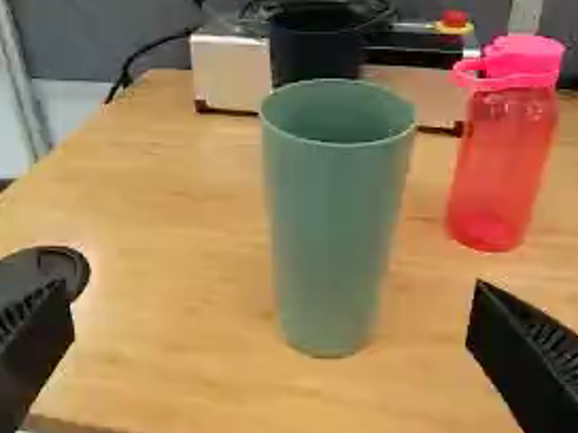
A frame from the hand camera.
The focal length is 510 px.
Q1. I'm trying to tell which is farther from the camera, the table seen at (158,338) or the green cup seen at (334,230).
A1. the table

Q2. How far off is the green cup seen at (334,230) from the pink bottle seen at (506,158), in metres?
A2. Approximately 0.187 m.

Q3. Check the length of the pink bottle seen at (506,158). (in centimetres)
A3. About 17.7 cm.

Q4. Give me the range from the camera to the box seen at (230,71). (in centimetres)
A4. That's 64.5 cm.

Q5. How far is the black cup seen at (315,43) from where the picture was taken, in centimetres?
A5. The camera is 41.8 cm from the black cup seen at (315,43).

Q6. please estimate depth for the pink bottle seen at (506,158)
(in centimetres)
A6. I'd estimate 38.6 cm.

